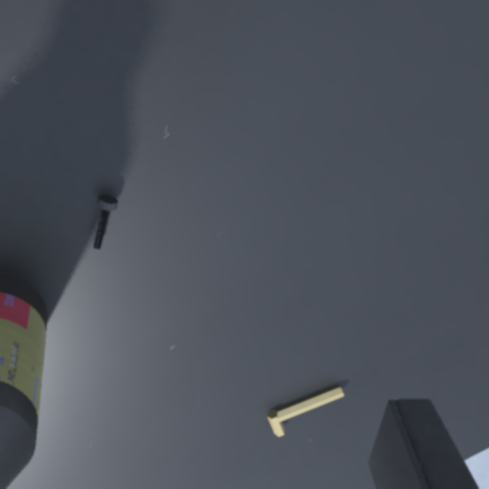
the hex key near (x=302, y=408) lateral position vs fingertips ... 0.080 meters to the right
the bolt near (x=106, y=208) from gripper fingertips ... 0.142 meters
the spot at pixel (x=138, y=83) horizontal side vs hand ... left
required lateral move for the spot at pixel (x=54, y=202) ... left
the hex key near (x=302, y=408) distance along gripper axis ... 0.154 meters
